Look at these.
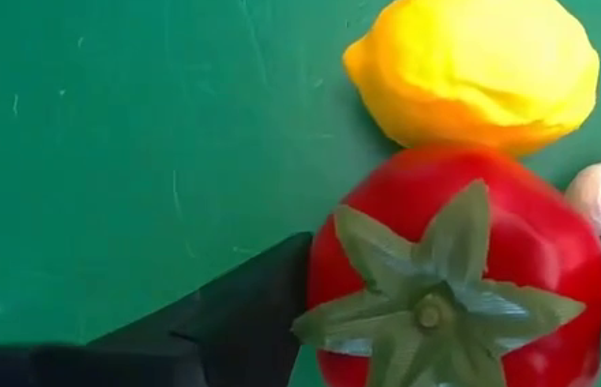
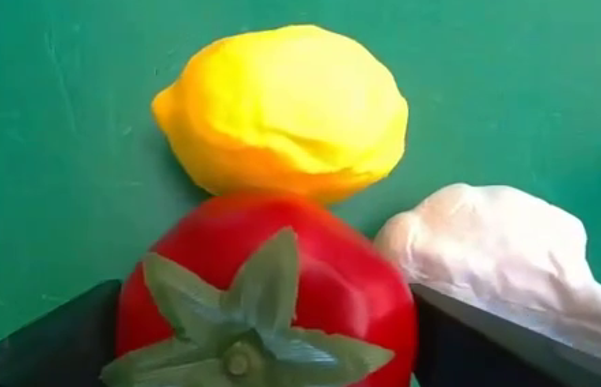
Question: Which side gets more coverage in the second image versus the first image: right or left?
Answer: right

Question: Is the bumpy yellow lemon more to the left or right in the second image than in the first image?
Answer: left

